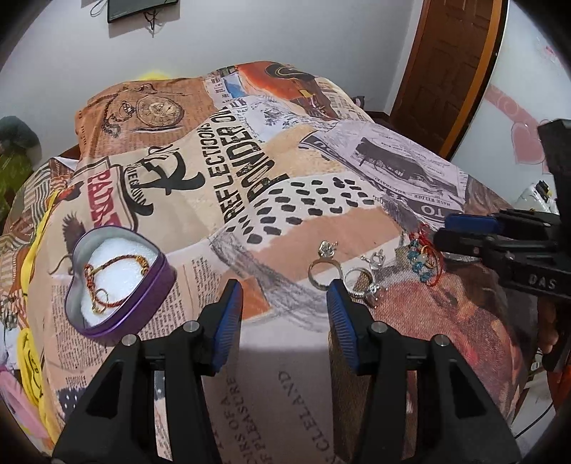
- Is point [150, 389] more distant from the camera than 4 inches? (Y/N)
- N.
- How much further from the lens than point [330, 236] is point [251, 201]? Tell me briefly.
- Around 1.2 inches, I think.
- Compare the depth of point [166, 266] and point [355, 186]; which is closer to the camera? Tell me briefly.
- That would be point [166, 266].
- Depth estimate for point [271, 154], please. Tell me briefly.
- It's 9.3 inches away.
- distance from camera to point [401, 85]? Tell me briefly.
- Around 60.8 inches.
